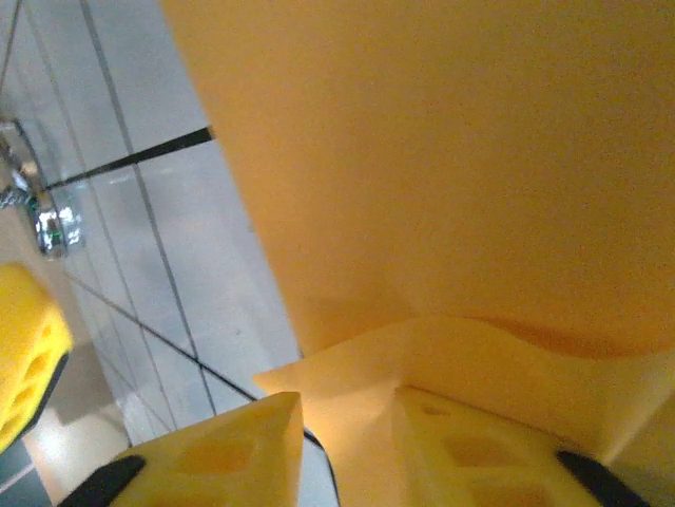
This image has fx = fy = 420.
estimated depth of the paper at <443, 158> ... 0.07 m
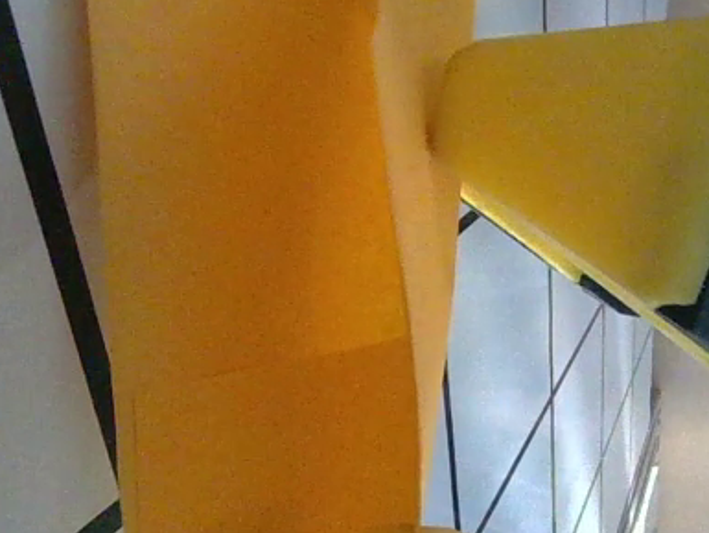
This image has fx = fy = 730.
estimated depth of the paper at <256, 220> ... 0.10 m
